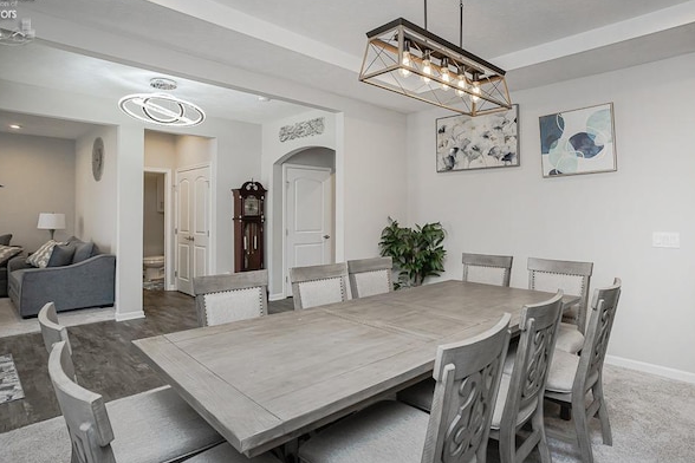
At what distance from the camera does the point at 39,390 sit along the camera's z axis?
303cm

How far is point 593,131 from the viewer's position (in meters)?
3.57

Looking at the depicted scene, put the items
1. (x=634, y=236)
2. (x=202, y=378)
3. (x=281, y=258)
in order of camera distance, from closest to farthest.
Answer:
(x=202, y=378) < (x=634, y=236) < (x=281, y=258)

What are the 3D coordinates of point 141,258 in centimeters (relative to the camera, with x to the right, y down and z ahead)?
(-264, 34, 523)

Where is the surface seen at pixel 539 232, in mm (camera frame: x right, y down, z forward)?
(1870, 7, 3976)

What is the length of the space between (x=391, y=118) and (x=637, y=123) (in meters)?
2.42

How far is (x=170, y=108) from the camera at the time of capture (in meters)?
5.01

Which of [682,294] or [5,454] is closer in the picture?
[5,454]

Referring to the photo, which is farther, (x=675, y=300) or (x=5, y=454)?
(x=675, y=300)

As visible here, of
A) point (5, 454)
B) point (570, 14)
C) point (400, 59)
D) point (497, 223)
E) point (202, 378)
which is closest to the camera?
point (202, 378)

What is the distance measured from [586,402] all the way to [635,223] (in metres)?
1.64

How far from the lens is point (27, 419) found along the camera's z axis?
8.48ft

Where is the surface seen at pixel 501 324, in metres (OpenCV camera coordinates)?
(0.48, 0.29, 1.27)

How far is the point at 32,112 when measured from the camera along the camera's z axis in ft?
14.1

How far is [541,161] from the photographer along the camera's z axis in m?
3.90

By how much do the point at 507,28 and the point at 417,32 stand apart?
1.62m

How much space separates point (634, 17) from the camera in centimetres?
289

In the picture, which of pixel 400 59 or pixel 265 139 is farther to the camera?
pixel 265 139

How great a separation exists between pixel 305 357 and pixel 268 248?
4647mm

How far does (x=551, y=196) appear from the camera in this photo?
153 inches

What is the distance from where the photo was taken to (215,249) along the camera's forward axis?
599cm

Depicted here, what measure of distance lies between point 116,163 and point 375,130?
3.29 metres

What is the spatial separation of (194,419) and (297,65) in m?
2.81
